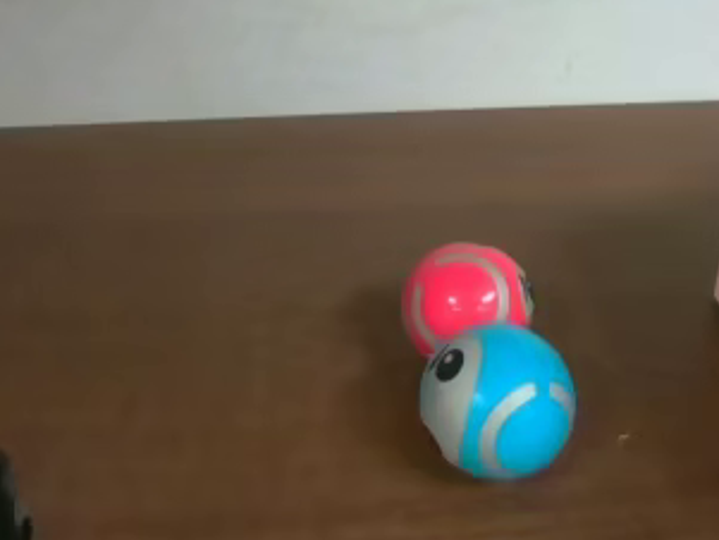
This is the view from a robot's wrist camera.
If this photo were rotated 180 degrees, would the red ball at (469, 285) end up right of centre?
no
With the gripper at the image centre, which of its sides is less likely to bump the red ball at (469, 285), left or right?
left
